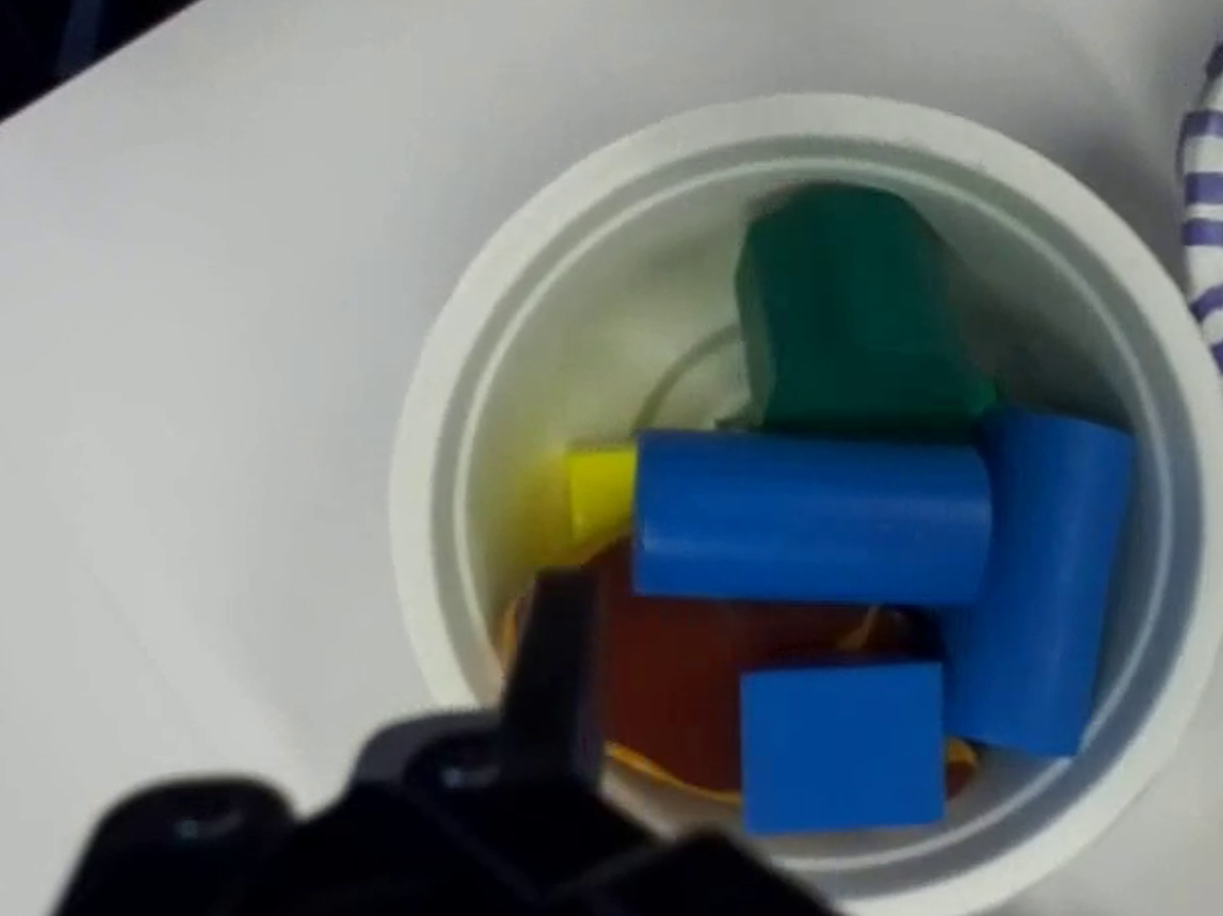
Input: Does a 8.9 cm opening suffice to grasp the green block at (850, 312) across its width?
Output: yep
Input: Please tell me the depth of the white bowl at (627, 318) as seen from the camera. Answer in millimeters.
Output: 295 mm
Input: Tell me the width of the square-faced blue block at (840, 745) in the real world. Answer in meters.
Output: 0.038 m
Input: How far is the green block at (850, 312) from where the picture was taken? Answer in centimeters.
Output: 27.0 cm
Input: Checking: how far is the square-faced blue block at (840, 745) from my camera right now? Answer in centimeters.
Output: 27.3 cm
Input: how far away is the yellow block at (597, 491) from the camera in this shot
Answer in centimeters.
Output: 29.5 cm
